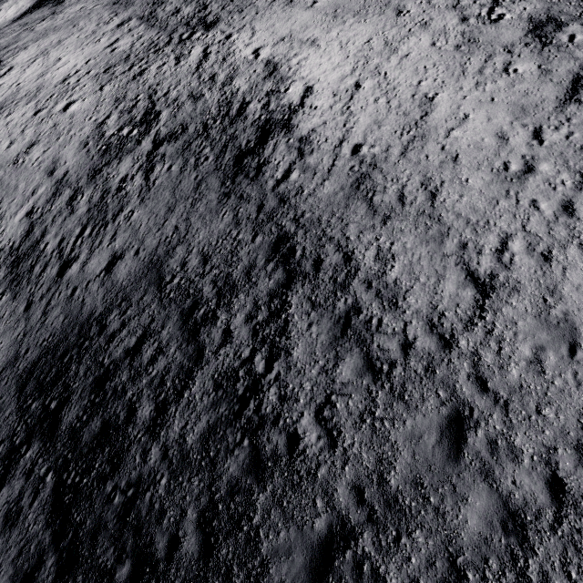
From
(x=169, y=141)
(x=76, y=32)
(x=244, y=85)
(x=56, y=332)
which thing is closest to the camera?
(x=56, y=332)

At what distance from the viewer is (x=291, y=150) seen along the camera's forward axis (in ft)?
46.4

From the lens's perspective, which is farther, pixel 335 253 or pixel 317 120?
pixel 317 120

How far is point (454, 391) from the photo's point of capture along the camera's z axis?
24.8 feet

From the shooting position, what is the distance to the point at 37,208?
17.4 m

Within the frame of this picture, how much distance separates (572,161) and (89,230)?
21.2 m

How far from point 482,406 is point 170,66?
29.3m

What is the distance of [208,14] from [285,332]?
3372 cm

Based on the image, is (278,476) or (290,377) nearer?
(278,476)

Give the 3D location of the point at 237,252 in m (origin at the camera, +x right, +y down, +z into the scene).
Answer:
(-2.20, -1.57, 11.85)

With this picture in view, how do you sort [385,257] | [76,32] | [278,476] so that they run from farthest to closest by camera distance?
[76,32], [385,257], [278,476]

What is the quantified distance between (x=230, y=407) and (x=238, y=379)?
2.83 ft

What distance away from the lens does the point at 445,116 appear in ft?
43.1

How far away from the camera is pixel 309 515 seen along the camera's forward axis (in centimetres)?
713

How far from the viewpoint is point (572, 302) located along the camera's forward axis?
7.95 m

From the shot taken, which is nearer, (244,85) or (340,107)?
(340,107)

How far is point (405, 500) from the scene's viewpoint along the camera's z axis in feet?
22.2

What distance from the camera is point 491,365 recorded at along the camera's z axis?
24.8 ft

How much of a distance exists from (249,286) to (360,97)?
39.5 feet

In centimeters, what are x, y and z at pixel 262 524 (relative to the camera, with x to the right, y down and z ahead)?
(-72, 586, 734)

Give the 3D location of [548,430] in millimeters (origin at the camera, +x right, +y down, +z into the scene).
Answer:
(5904, 3187, 6688)

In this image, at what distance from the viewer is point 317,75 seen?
57.2ft

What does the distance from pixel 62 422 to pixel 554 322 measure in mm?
16193
